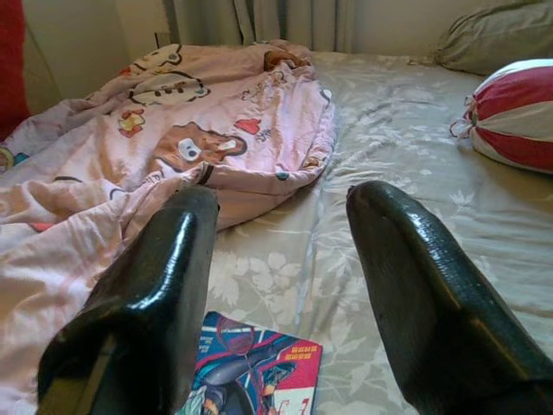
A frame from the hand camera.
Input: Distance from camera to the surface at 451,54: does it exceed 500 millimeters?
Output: yes
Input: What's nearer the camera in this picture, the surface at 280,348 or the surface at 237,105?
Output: the surface at 280,348
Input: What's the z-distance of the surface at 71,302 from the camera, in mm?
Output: 407 millimeters
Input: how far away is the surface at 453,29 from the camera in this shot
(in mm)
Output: 1059 millimeters
